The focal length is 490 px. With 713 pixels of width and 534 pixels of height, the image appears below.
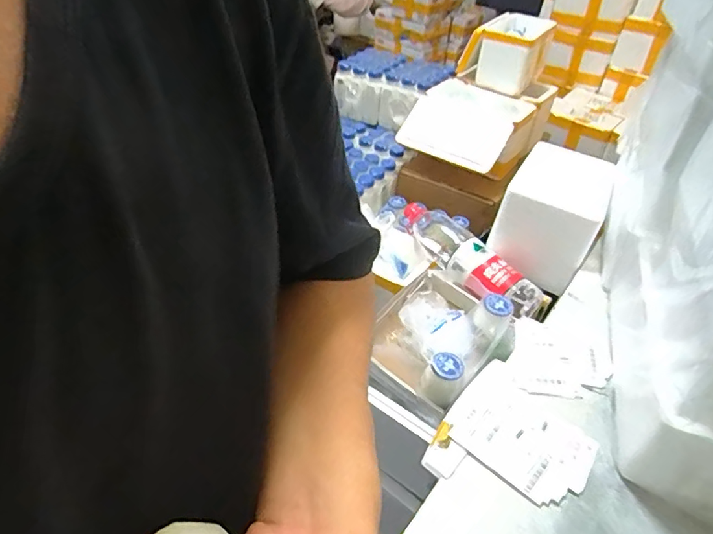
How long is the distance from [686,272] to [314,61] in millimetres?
498

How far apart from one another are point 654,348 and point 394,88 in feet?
3.253

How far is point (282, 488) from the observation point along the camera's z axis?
0.233m

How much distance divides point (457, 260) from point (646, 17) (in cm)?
122.8

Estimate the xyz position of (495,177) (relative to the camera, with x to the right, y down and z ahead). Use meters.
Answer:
(0.337, -0.216, 1.185)

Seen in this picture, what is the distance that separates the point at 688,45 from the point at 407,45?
171.8 centimetres

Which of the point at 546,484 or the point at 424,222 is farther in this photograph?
the point at 424,222

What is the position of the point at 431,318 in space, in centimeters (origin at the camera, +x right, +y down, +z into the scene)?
(12.6, 8.7, 82.2)

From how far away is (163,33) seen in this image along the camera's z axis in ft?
0.546

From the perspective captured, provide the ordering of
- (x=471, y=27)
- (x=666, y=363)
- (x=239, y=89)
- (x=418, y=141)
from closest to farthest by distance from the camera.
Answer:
(x=239, y=89) < (x=666, y=363) < (x=418, y=141) < (x=471, y=27)

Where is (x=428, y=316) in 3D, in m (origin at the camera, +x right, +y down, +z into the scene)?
(0.120, 0.083, 0.820)

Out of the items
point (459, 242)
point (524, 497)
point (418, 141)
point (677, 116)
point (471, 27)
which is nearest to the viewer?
point (524, 497)

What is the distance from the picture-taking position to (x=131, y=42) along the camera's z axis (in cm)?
15.5

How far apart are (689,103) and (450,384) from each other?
1.601 feet

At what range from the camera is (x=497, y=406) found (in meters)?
0.665

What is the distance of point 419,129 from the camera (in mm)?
1221

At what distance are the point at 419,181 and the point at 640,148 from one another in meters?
0.589

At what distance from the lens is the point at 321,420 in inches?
10.08

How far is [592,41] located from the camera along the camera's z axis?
165.1 centimetres

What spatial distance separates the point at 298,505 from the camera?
0.737 feet

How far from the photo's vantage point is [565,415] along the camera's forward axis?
2.156 feet

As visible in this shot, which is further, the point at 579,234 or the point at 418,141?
the point at 418,141

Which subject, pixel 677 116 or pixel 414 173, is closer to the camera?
pixel 677 116
